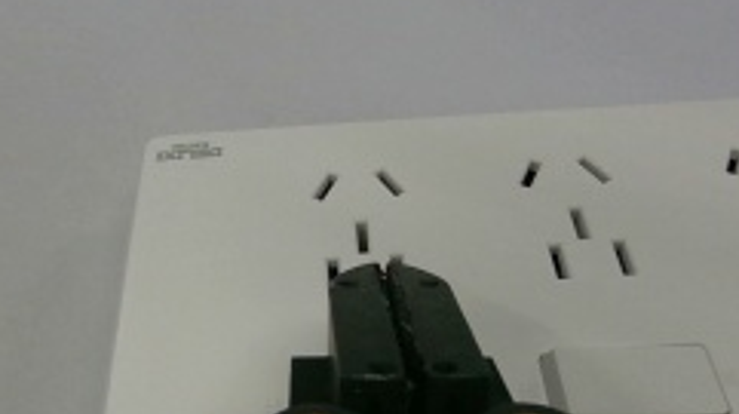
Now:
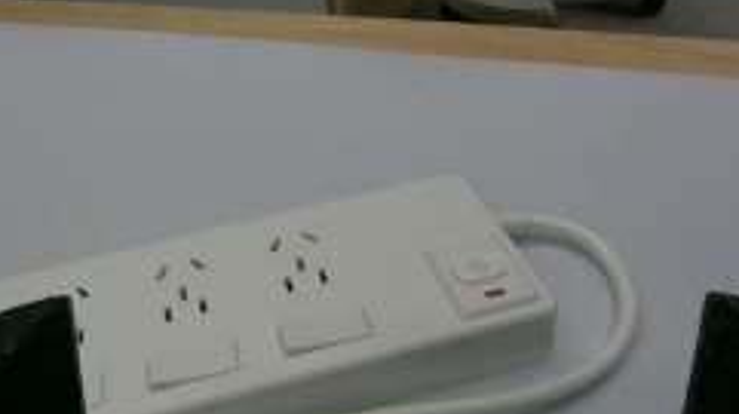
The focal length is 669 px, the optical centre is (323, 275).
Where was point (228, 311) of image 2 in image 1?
[675, 280]
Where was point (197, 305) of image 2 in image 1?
[612, 254]
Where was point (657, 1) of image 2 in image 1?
out of view
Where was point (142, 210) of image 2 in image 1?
[422, 39]
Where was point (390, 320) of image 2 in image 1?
out of view
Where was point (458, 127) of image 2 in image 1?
out of view
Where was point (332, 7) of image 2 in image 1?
out of view
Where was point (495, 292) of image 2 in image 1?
out of view
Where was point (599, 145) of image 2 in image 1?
out of view
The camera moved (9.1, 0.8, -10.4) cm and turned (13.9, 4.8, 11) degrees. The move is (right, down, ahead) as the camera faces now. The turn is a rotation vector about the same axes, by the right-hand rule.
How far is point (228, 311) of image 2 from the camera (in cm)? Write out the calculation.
In image 1: (675, 280)
Lens distortion: small
With the camera's turn undone = (675, 280) rotated by (-13.9, -4.8, -11) degrees = (622, 380)
Disparity in x = 622 - 228 = 394 px
Pixels from centre = 622 - 323 = 299 px
Depth = (focal length * move right - pixels from centre * move ahead) / disparity = (669 * 9.1 - 299 * (-10.4)) / 394 = (6087.9 - (-3109.6)) / 394 = 9197.5 / 394 = 23.3 cm
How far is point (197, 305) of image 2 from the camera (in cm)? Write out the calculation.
In image 1: (612, 254)
Lens distortion: small
With the camera's turn undone = (612, 254) rotated by (-13.9, -4.8, -11) degrees = (557, 366)
Disparity in x = 557 - 197 = 360 px
Pixels from centre = 557 - 323 = 234 px
Depth = (focal length * move right - pixels from centre * move ahead) / disparity = (669 * 9.1 - 234 * (-10.4)) / 360 = (6087.9 - (-2433.6)) / 360 = 8521.5 / 360 = 23.7 cm
